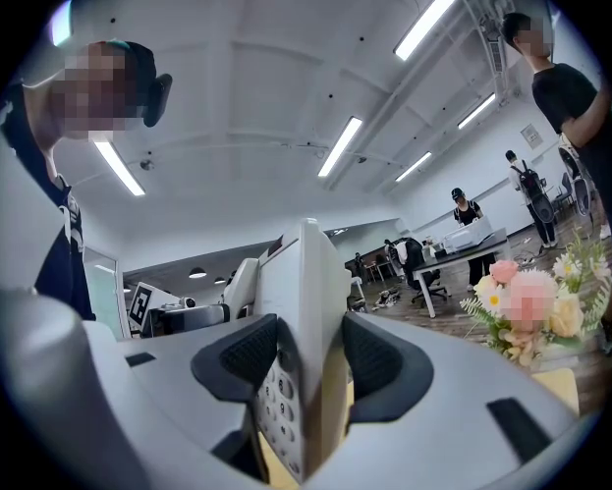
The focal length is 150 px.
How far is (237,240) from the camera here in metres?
3.150

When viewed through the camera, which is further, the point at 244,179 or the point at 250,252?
the point at 250,252

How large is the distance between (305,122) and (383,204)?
4.356 meters

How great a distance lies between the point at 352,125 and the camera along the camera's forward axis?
174.8 cm

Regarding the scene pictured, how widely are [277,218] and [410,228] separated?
526.3 centimetres

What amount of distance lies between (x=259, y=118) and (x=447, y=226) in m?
6.292

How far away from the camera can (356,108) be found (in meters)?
2.256

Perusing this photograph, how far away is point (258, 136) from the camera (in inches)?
97.18

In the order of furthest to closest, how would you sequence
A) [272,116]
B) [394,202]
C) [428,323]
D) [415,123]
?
[394,202], [415,123], [272,116], [428,323]

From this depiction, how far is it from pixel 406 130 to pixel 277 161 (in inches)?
136.39

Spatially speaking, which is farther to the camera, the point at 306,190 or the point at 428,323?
the point at 306,190

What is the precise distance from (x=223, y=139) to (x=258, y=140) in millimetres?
698

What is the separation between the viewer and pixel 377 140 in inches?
123.53

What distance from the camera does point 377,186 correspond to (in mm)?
4785

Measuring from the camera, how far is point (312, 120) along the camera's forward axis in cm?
241.5

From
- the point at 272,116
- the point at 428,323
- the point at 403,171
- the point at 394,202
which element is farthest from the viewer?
the point at 394,202

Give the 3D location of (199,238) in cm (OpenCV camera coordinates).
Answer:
(-233.1, -14.3, 287.7)

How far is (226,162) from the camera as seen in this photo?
2785mm

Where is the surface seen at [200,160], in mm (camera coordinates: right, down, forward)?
(-2196, -1746, 2471)

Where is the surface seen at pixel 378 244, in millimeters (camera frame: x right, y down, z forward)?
(3481, -39, 6686)

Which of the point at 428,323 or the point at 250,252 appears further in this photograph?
the point at 250,252

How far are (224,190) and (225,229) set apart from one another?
103.7 centimetres

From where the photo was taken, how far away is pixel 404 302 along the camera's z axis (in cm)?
279.4
